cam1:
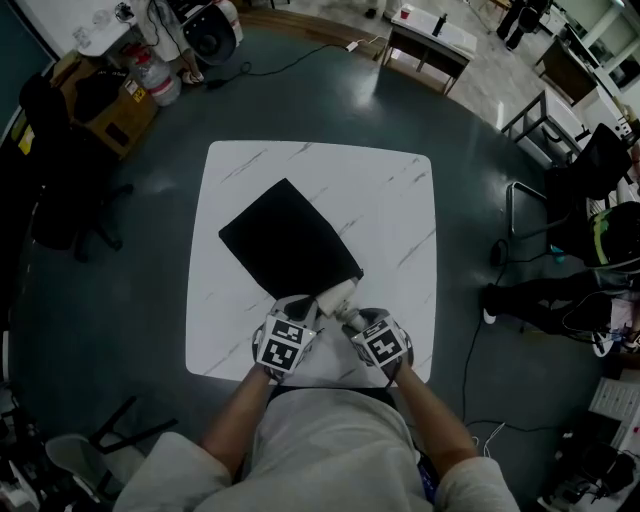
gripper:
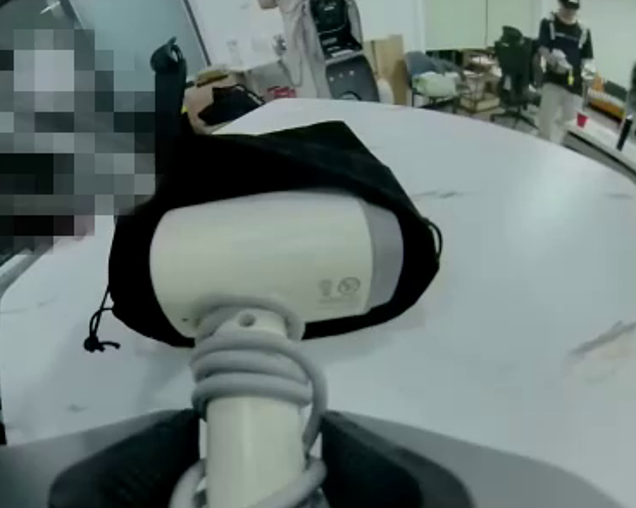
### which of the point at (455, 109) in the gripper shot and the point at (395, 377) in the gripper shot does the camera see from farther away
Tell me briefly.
Probably the point at (455, 109) in the gripper shot.

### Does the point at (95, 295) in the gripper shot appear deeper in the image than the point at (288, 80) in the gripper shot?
no

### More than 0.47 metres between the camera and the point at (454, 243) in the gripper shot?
no

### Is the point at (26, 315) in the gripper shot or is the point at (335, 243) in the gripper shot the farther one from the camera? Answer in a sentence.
The point at (26, 315) in the gripper shot is the more distant one.

